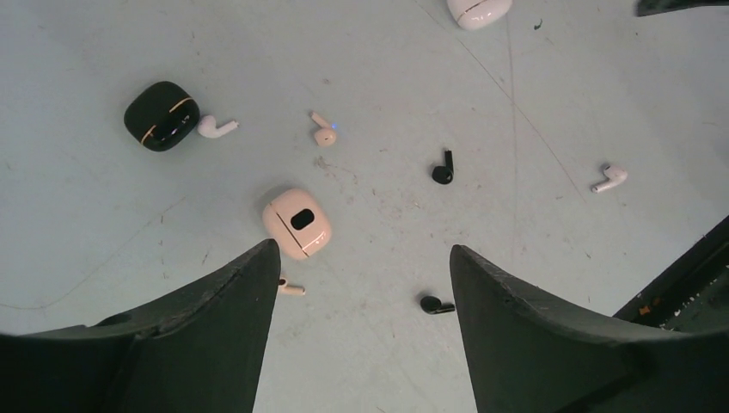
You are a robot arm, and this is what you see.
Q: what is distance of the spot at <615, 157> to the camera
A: 340 mm
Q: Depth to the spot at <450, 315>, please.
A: 318 mm
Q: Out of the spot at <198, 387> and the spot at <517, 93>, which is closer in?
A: the spot at <198, 387>
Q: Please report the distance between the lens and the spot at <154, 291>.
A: 298 mm
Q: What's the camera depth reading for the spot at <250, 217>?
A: 308 mm
